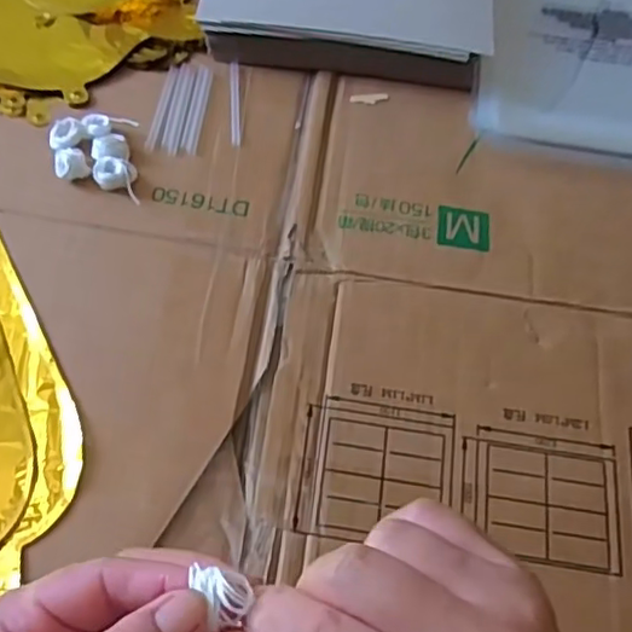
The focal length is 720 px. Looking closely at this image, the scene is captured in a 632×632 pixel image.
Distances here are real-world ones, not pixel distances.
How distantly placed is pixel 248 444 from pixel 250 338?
0.218 feet

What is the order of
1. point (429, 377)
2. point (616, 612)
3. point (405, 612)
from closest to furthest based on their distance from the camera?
point (405, 612) < point (616, 612) < point (429, 377)

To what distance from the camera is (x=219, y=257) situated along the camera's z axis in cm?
45.4

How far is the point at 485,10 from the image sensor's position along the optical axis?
0.56 meters

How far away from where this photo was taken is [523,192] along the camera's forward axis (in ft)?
1.67

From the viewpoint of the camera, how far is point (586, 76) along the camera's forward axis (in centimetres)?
57.3

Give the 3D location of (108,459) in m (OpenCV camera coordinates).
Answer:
(-0.111, 0.077, 0.373)

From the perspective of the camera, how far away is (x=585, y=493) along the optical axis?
0.40m

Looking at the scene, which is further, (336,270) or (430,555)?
(336,270)

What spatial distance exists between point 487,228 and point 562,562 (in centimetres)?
21.6

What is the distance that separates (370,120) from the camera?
1.759 ft

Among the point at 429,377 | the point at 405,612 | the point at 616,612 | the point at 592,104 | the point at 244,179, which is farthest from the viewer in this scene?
the point at 592,104

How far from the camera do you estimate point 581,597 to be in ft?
1.22

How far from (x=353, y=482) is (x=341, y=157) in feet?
0.77

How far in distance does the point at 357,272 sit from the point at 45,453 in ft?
0.71

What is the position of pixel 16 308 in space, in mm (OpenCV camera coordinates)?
(-177, -4, 417)

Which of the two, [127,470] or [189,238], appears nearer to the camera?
[127,470]

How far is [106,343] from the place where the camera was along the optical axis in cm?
41.1

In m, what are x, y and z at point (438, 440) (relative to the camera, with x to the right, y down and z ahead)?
(0.068, 0.070, 0.403)

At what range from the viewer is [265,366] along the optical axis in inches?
16.42

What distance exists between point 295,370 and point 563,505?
0.16m

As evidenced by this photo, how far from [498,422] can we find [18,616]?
0.28 metres

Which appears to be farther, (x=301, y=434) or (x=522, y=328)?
(x=522, y=328)
